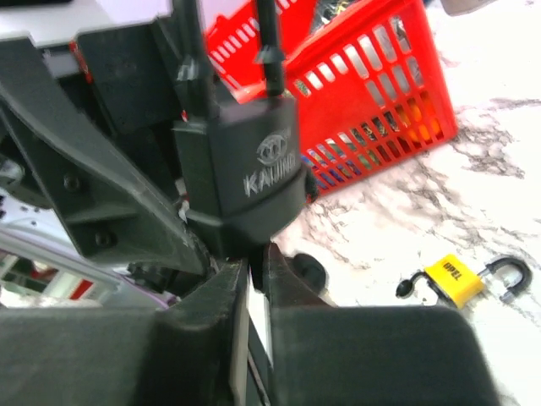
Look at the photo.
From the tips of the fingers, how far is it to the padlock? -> 26.1cm
